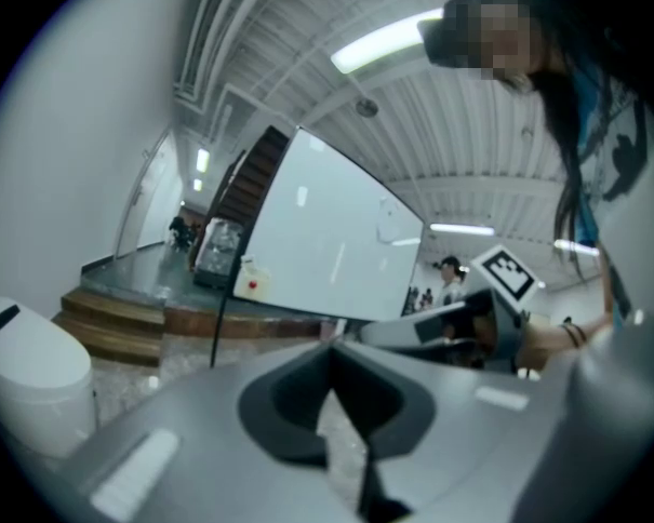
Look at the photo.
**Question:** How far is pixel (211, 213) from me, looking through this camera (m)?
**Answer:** ~2.772 m

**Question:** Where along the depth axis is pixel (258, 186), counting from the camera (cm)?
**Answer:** ~271.7 cm

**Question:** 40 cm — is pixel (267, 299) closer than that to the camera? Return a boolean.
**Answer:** False

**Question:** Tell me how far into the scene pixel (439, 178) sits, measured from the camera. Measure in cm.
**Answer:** ~198.6 cm

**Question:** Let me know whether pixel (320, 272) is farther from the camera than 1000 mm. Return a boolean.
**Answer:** False

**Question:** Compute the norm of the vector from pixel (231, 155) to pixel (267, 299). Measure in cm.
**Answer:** ~329.7 cm

